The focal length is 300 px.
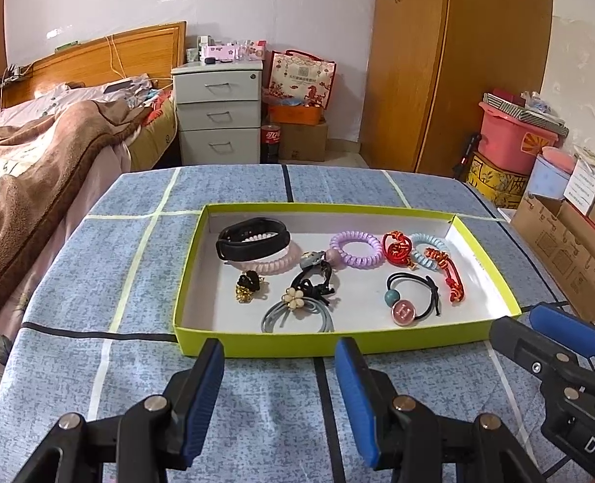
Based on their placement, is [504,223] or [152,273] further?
[504,223]

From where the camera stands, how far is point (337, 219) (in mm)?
305

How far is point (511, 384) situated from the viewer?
0.593 ft

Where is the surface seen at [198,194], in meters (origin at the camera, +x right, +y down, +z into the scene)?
(-0.121, -0.060, 0.356)

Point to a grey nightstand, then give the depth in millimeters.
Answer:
(219,112), 1225 millimeters

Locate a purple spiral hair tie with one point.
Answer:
(356, 249)

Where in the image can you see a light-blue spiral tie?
[427,249]

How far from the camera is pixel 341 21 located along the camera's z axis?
4.489 feet

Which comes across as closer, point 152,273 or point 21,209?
point 152,273

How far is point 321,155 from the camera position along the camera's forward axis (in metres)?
1.69

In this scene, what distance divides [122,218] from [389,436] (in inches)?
13.55

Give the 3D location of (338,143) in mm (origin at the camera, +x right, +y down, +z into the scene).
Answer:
(266, -629, 1841)

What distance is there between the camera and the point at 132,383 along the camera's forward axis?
16.3 centimetres

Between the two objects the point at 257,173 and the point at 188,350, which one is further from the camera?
the point at 257,173

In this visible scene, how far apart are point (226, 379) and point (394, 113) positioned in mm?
1346

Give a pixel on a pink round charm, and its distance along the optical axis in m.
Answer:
(406,307), 0.226 m

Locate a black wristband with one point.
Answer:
(253,240)

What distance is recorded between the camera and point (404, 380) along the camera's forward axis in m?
0.19

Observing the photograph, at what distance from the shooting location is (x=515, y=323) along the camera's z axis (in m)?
0.12

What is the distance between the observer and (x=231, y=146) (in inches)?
52.89

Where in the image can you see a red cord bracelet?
(449, 274)

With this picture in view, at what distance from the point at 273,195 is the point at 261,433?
0.892 feet

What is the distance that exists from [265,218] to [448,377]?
0.21 m
